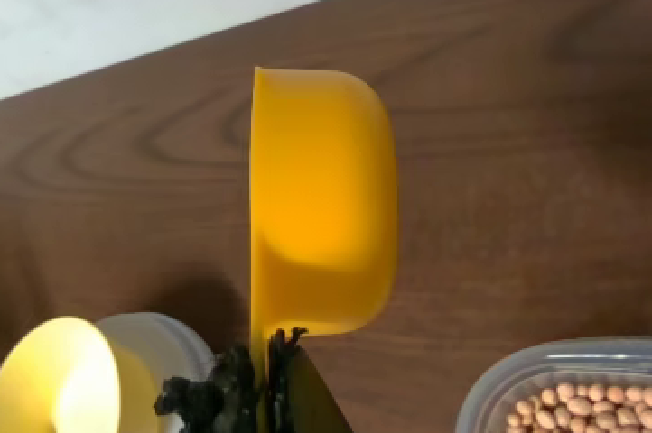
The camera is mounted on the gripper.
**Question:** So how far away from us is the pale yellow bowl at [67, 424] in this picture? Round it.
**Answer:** approximately 37 centimeters

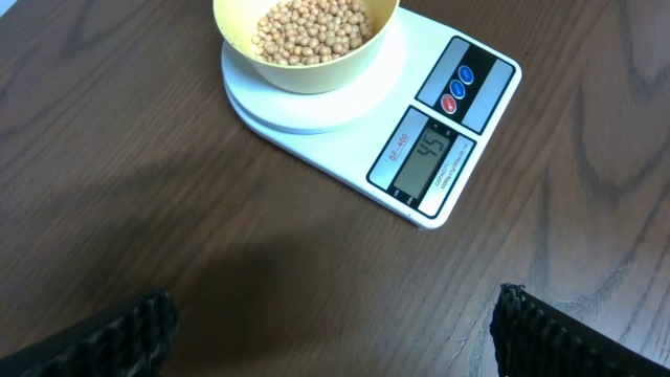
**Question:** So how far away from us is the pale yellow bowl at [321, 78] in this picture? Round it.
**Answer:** approximately 21 centimeters

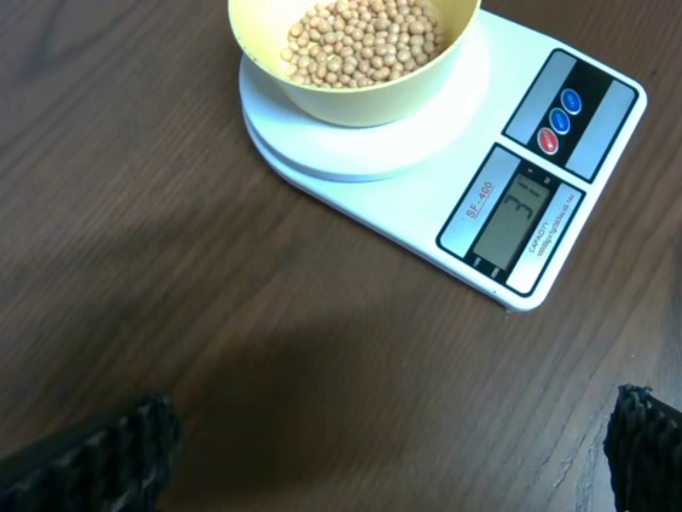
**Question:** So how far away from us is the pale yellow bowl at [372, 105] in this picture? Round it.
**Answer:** approximately 21 centimeters

